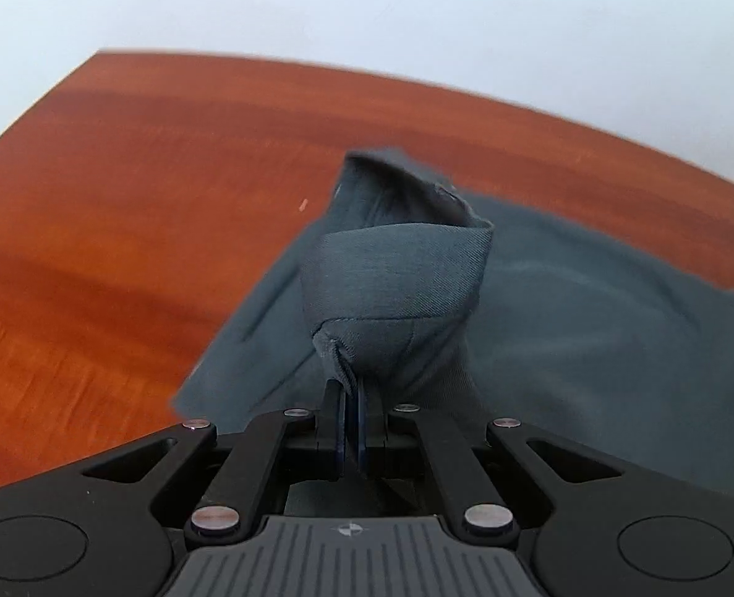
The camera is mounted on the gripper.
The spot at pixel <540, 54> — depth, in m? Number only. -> 0.410
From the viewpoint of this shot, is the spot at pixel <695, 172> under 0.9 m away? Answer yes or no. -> Yes.
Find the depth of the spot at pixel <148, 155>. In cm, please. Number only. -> 33.2
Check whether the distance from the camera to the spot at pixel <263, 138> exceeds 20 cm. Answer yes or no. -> Yes.
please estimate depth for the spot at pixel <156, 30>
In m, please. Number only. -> 0.453
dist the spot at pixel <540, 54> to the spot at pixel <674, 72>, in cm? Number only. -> 16.2
